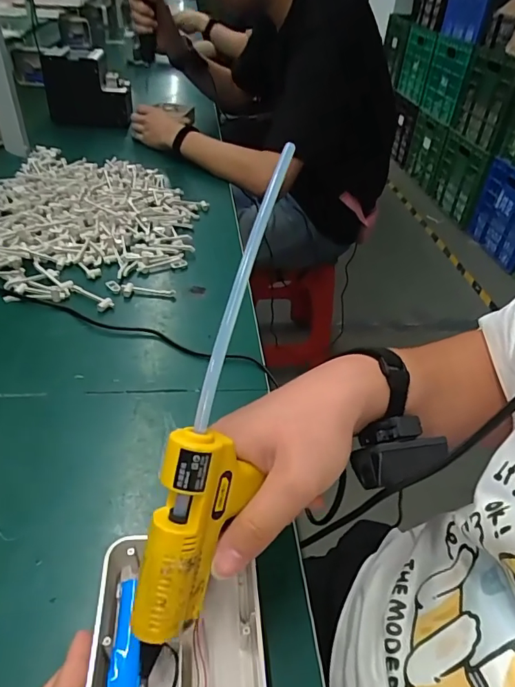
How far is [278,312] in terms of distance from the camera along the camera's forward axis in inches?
69.28

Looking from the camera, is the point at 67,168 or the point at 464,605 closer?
the point at 464,605

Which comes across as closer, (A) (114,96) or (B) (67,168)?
(B) (67,168)

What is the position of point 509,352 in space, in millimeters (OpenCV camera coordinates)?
(196, 7, 358)

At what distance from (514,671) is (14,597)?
32.2 centimetres

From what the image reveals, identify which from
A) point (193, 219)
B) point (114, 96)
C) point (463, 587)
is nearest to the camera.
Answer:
point (463, 587)

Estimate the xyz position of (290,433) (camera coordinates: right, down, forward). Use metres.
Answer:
(0.020, 0.053, 0.270)

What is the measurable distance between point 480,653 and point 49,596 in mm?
285

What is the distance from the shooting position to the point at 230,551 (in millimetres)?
261

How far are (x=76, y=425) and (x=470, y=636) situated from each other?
35.7cm

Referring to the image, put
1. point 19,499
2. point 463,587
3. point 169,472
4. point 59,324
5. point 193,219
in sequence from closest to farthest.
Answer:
point 169,472, point 463,587, point 19,499, point 59,324, point 193,219

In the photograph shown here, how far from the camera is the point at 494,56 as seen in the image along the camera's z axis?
2327mm

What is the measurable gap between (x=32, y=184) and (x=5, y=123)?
0.24 meters

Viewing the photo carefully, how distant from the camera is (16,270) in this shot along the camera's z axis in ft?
1.96

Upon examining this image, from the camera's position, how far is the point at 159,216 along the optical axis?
754 mm

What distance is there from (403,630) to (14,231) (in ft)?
2.24

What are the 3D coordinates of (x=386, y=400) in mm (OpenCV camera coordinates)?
(90, 40, 321)

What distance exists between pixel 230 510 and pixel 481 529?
15.6cm

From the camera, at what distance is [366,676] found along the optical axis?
1.123ft

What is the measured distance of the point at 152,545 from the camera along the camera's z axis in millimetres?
246

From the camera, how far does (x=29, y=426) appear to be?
0.43m

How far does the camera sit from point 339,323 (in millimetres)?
1851

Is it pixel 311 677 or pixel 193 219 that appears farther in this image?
pixel 193 219
